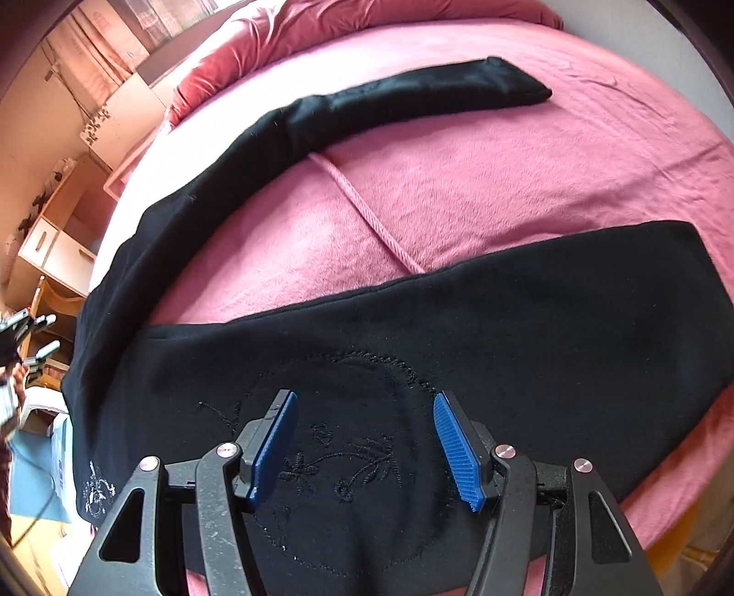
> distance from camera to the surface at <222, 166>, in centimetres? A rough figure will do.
Depth: 22 cm.
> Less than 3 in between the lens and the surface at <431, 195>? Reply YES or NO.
NO
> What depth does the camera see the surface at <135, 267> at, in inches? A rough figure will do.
I'd say 9 in.
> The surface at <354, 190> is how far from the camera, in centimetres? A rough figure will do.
It's 23 cm away.
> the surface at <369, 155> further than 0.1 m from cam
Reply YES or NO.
YES
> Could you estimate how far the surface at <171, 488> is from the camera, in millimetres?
The surface at <171, 488> sits about 58 mm away.
